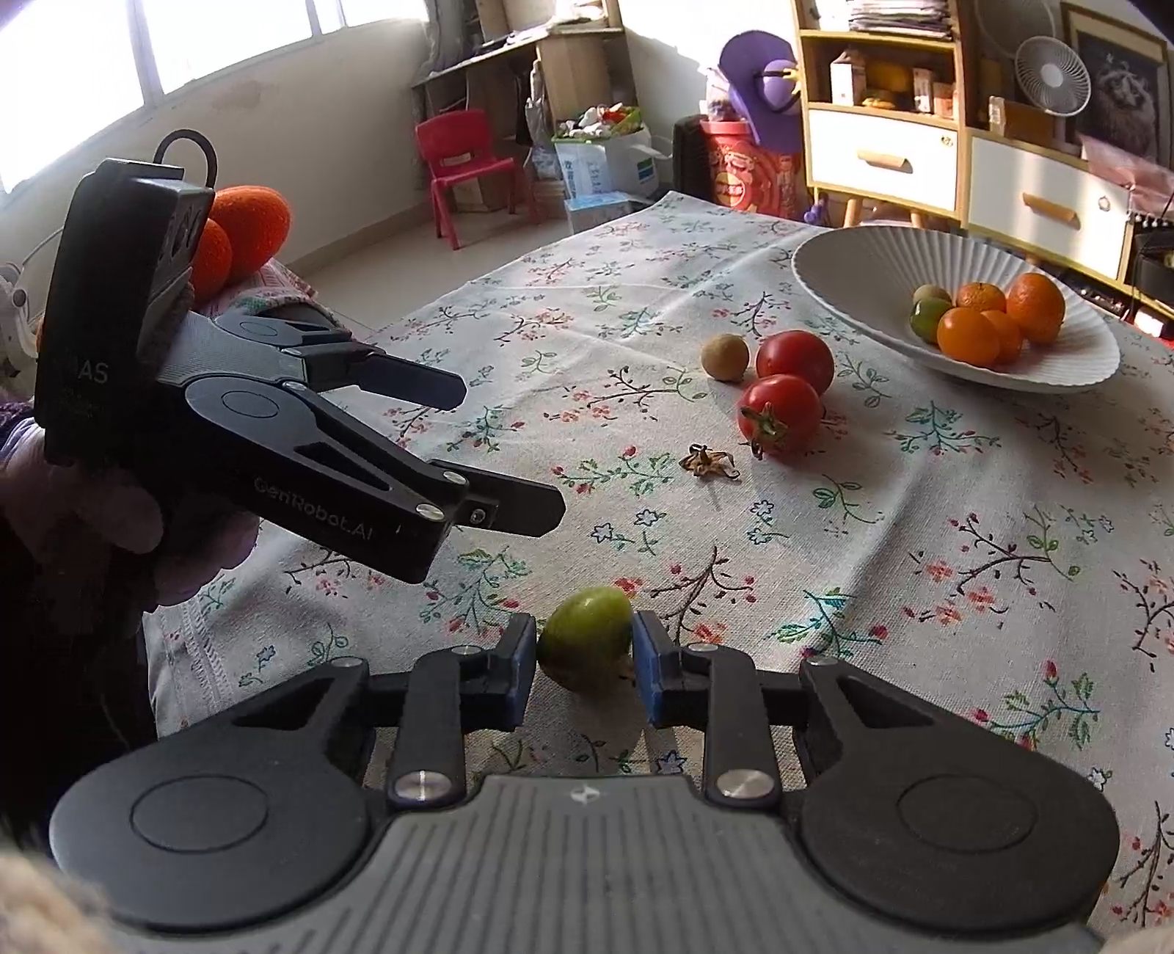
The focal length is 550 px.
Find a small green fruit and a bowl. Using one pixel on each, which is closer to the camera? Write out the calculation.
Small green fruit: pixel (585, 648), depth ≈ 13.4 cm
Bowl: pixel (844, 257), depth ≈ 28.8 cm
Comparison: 13.4 < 28.8
Closer to the camera: small green fruit
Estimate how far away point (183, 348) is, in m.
0.124
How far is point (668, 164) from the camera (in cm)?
141.1
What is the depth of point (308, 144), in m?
1.677
